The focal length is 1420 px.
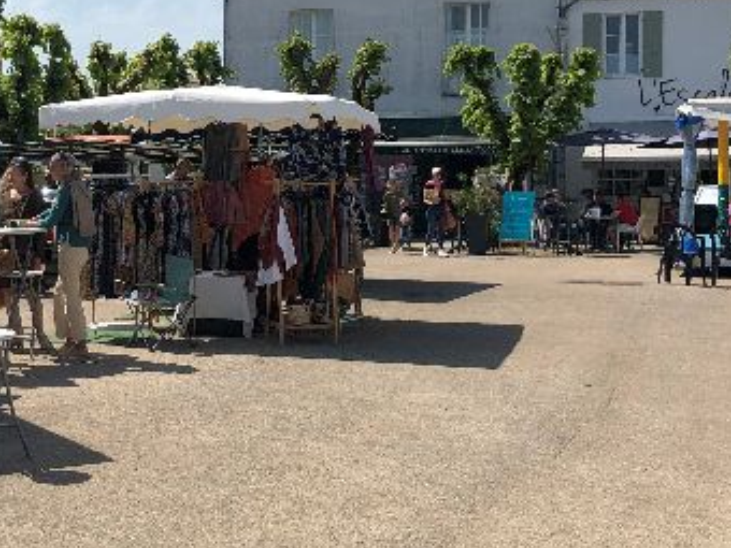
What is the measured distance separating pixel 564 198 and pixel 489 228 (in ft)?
21.5

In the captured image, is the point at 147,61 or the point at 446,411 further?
the point at 147,61

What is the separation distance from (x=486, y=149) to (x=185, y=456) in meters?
28.6

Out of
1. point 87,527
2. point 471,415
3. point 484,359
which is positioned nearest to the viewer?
point 87,527

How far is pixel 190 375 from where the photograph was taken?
10748mm

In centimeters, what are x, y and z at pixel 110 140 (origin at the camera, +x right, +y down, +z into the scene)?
(-316, -166, 1742)

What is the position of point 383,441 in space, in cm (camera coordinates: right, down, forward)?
(10, 96, 829)

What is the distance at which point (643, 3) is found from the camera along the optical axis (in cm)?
3654

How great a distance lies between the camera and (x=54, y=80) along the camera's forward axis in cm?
2982

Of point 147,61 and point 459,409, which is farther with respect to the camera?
point 147,61

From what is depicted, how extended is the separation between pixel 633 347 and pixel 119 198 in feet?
16.4

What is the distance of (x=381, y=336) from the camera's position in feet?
44.4

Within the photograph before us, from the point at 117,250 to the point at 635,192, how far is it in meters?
24.1

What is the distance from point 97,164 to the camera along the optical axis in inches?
860

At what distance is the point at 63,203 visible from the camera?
37.9ft

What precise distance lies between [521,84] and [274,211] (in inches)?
785

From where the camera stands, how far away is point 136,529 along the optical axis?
6192mm

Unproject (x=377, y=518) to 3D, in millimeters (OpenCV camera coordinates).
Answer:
(46, 1097, 6499)

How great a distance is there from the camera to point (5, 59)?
28.8m

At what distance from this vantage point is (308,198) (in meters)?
13.2

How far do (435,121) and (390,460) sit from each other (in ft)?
99.0

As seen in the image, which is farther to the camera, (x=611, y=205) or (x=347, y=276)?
(x=611, y=205)

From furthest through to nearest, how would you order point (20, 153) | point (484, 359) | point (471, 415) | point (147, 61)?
1. point (147, 61)
2. point (20, 153)
3. point (484, 359)
4. point (471, 415)
